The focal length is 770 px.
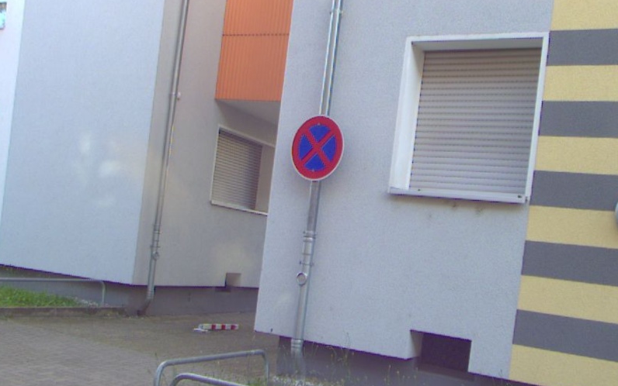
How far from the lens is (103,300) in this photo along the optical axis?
38.8 feet

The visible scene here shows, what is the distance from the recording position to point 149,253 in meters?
12.1

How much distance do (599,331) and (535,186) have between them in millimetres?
1232

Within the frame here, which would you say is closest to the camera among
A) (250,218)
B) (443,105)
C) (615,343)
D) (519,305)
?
(615,343)

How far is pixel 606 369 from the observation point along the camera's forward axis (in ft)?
19.0

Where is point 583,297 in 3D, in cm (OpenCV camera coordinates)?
(218, 80, 600)

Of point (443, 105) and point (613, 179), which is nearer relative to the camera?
point (613, 179)

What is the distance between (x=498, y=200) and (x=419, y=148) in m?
1.08

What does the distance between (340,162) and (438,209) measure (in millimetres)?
1005

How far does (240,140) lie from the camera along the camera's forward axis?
14.9 m

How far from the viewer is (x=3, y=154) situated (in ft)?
43.8

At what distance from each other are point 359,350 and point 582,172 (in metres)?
2.43

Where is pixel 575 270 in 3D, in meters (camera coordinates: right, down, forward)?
(2.12, 0.59, 6.01)

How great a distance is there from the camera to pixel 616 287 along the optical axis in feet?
19.1

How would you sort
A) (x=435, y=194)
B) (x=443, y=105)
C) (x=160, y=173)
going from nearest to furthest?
(x=435, y=194) < (x=443, y=105) < (x=160, y=173)

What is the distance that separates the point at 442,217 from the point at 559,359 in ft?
4.96

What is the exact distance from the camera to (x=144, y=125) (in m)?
12.0

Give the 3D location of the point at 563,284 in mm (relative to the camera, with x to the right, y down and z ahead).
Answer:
(2048, 711, 6085)

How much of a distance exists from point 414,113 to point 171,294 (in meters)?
7.09

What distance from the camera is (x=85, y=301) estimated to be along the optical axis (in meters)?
12.3

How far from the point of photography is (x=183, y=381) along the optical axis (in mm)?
7328

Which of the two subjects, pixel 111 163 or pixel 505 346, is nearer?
pixel 505 346

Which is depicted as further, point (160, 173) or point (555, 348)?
point (160, 173)
